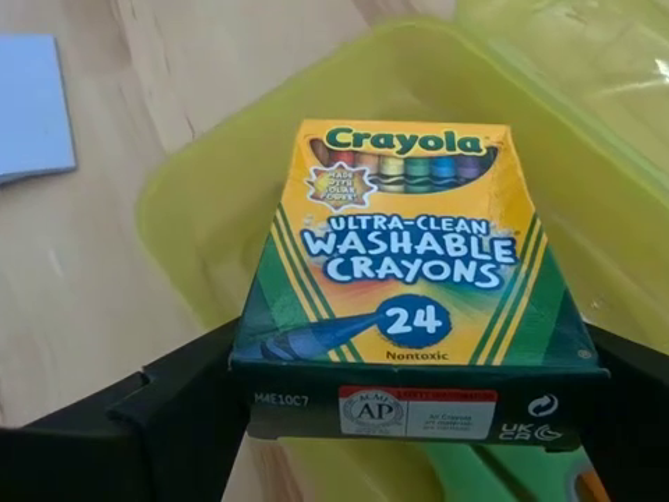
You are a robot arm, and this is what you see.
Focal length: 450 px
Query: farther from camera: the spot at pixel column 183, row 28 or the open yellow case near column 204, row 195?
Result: spot at pixel column 183, row 28
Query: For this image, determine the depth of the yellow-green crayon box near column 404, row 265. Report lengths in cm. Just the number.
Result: 9.0
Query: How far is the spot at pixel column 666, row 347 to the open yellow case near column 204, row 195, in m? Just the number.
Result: 0.190
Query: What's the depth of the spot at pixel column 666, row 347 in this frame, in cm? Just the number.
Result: 16.0
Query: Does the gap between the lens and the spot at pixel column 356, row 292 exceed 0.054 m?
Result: yes
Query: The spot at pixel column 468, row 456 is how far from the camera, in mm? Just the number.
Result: 147
